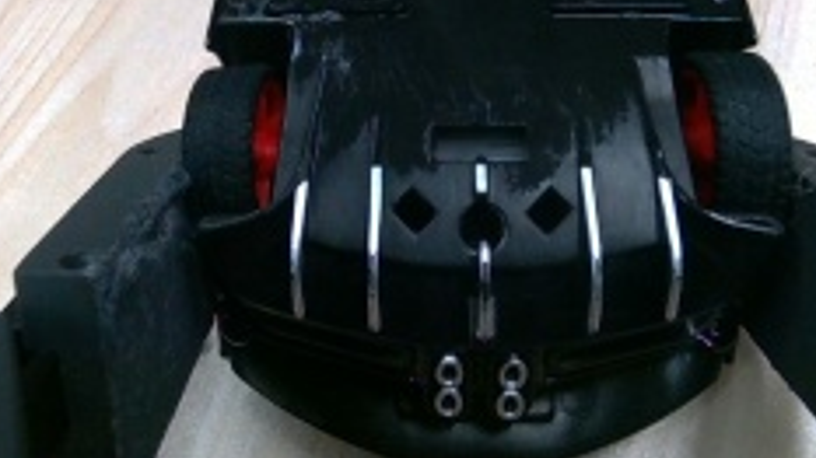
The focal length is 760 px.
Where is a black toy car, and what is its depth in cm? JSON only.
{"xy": [492, 141], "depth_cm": 7.5}
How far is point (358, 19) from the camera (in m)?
0.084
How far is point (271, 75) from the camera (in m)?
0.085
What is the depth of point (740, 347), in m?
0.094
